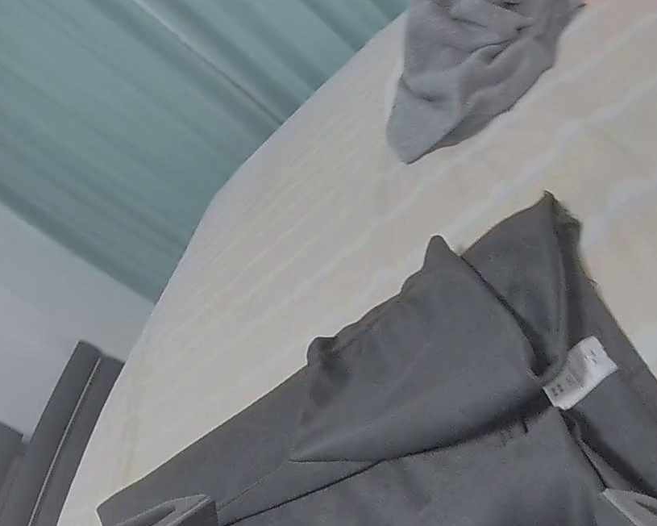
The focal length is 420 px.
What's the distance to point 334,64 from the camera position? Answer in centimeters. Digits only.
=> 158.7
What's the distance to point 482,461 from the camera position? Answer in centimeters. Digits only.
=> 15.6
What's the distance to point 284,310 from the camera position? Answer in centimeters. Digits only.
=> 43.1
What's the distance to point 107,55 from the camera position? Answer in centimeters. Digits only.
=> 171.5
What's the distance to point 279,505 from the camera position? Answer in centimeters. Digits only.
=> 24.5
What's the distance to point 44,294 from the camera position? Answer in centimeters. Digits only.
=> 236.7
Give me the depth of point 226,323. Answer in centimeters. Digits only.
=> 56.3
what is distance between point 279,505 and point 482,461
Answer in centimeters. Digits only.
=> 15.1
